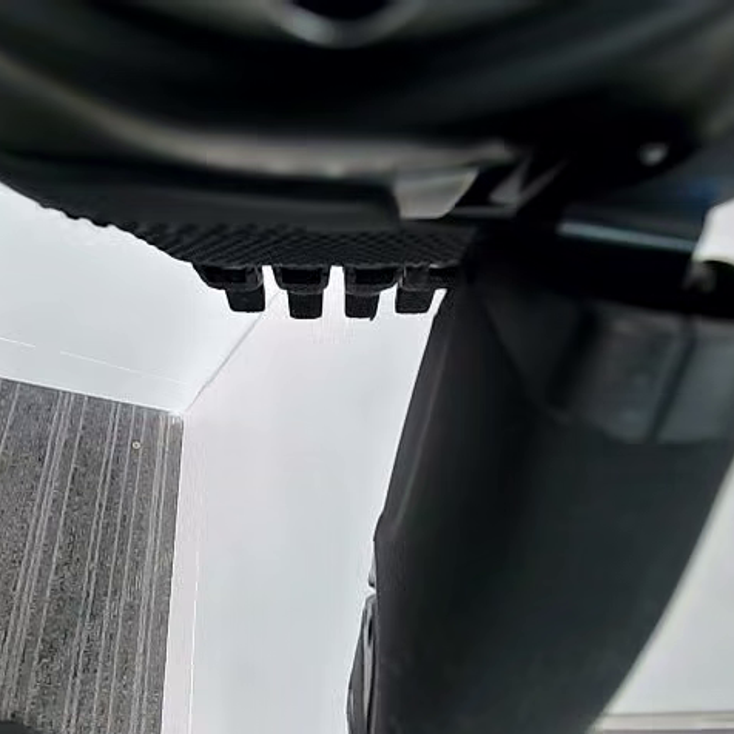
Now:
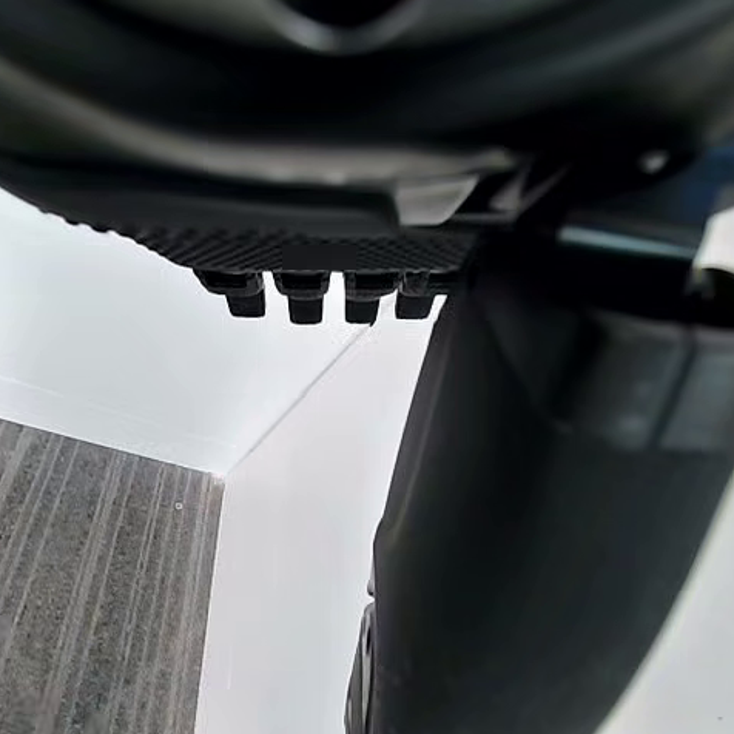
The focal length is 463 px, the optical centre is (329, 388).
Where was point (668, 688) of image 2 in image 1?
hidden
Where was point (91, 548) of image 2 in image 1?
[44, 491]
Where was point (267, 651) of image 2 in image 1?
[226, 580]
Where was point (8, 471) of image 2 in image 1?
out of view
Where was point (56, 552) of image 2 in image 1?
[6, 498]
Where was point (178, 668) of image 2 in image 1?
[145, 599]
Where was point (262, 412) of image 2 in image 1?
[213, 344]
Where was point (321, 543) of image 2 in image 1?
[272, 474]
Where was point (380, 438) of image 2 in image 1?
[325, 364]
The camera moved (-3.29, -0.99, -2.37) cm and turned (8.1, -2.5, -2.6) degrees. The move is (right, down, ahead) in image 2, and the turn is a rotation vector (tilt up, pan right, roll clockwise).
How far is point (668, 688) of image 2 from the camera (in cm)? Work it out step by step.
Same point in image 1: hidden, so can't triangulate
Depth ≈ 18.8 cm
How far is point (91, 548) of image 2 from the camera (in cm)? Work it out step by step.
Same point in image 1: (44, 491)
Lens distortion: small
Without the rotation = (44, 491) rotated by (-8.1, 2.5, 2.6) degrees = (55, 546)
Shift in x = 55 - 91 = -36 px
Pixels from centre = 55 - 329 = -274 px
Depth = (focal length · move right - pixels from centre · move ahead) / shift = (463 · (-3.29) - (-274) · (-2.37)) / (-36) = (-1523.27 - 649.38) / (-36) = -2172.65 / (-36) = 60.4 cm
